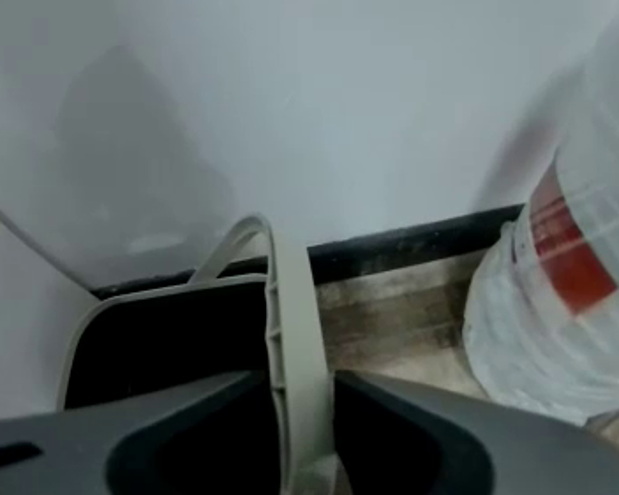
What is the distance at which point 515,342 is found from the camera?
0.240 metres

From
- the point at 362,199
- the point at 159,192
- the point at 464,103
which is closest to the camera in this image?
the point at 464,103

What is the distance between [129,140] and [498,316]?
421 mm

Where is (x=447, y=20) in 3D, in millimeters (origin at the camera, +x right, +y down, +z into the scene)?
(112, -178, 161)

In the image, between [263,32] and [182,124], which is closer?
[263,32]

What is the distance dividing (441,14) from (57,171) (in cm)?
38.0

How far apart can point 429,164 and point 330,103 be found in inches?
5.41

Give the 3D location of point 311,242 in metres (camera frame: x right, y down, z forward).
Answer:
(0.003, -0.007, 0.361)

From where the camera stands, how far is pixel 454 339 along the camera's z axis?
1.198 ft

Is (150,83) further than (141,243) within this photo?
No

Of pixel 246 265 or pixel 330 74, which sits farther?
pixel 246 265

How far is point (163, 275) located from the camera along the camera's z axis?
14.61 inches

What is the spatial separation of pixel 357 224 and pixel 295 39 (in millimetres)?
228

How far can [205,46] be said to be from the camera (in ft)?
0.518

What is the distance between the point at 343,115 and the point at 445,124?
0.108 m

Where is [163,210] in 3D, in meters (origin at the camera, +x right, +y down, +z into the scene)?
(-0.165, -0.042, 0.274)

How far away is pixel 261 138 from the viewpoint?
0.228 meters

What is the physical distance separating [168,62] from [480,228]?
0.441 m

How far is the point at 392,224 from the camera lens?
354 millimetres

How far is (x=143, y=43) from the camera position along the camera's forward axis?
143mm

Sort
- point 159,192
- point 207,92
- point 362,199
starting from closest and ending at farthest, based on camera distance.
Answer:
point 207,92 → point 159,192 → point 362,199

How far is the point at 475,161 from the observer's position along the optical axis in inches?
11.07

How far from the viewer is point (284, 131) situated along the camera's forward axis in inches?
8.90
